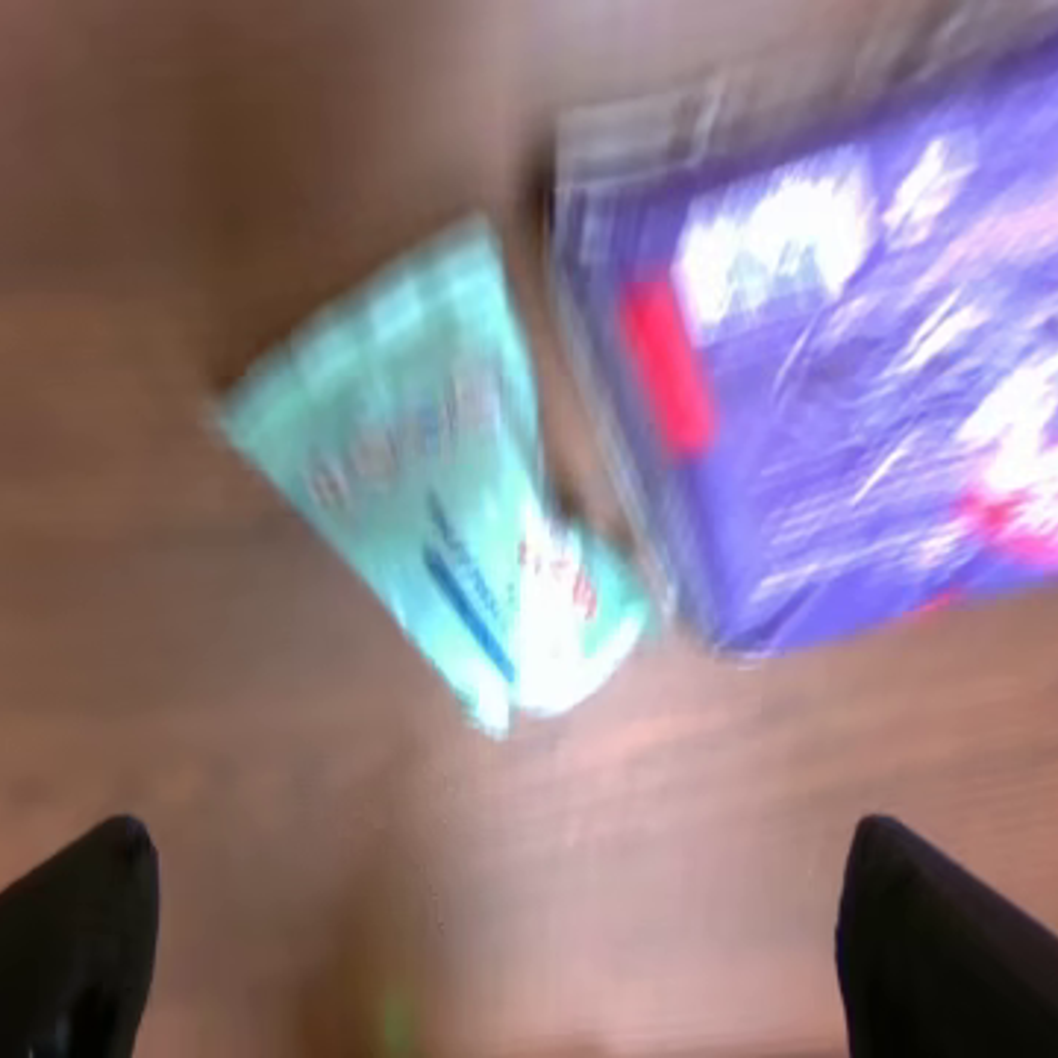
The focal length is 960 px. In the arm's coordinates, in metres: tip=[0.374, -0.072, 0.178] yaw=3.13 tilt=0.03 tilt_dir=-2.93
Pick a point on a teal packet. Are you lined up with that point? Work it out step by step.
Teal packet: pixel (383, 415)
Going straight down, the gripper lands at: (462, 374)
Gap right in the image: about -0.021 m
Gap up in the image: about -0.011 m
Image right, in the arm's axes = (cos(yaw), sin(yaw)) = (cos(3.13), sin(3.13)) = (-1.000, 0.012)
Image up, in the arm's axes = (-sin(yaw), cos(yaw)) = (-0.012, -1.000)
Move = gap right * image right + gap up * image up = -0.021 * (-1.000, 0.012) + (-0.011) * (-0.012, -1.000) = (0.021, 0.011) m
Target = tip + move = (0.374, -0.072) + (0.021, 0.011) = (0.395, -0.061) m
Distance to move = sqrt(0.021^2 + 0.011^2) = 0.024 m
Lined up (within 0.02 m)? 0.024 >= 0.02, so no
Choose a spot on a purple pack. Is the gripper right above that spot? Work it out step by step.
Purple pack: pixel (912, 307)
Going straight down, the gripper lands at: (462, 374)
Gap right in the image: about 0.097 m
Gap up in the image: about 0.028 m
Image right, in the arm's axes = (cos(yaw), sin(yaw)) = (cos(3.13), sin(3.13)) = (-1.000, 0.012)
Image up, in the arm's axes = (-sin(yaw), cos(yaw)) = (-0.012, -1.000)
Move = gap right * image right + gap up * image up = 0.097 * (-1.000, 0.012) + 0.028 * (-0.012, -1.000) = (-0.097, -0.027) m
Target = tip + move = (0.374, -0.072) + (-0.097, -0.027) = (0.277, -0.099) m
Distance to move = sqrt((-0.097)^2 + (-0.027)^2) = 0.101 m
Lined up (within 0.02 m)? 0.101 >= 0.02, so no
